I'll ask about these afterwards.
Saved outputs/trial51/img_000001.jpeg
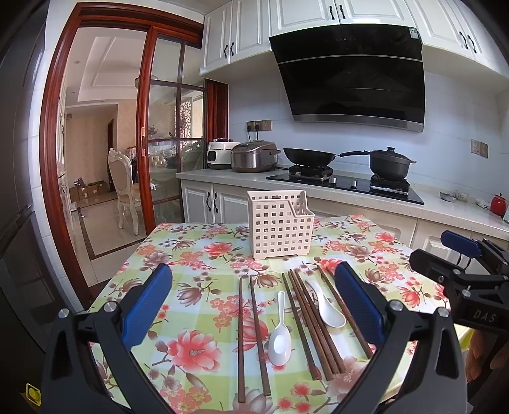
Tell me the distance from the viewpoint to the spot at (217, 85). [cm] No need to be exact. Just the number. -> 162
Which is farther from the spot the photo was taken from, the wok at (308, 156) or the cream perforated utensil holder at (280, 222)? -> wok
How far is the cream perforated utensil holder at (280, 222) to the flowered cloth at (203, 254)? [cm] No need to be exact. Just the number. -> 21
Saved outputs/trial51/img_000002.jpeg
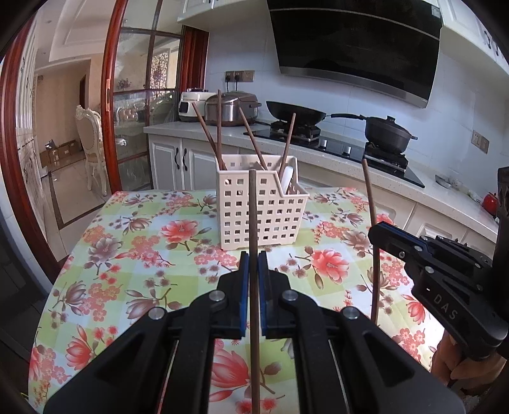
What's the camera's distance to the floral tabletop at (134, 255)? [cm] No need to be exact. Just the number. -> 30
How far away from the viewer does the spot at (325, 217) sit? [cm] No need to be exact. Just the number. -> 47
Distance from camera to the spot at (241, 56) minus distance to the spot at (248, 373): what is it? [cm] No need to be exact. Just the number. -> 98
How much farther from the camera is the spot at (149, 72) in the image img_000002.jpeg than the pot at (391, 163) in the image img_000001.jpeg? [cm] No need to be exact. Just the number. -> 32
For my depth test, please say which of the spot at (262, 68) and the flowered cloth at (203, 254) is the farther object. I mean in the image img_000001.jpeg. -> spot at (262, 68)
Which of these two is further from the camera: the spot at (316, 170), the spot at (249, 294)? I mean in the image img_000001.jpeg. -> spot at (316, 170)
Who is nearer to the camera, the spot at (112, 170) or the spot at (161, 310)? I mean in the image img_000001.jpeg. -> spot at (161, 310)
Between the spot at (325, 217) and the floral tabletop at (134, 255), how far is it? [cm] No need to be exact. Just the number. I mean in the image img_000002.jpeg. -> 44
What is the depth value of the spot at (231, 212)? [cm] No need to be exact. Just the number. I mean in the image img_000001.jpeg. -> 119
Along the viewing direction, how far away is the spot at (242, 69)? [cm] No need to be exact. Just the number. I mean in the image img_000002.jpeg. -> 120
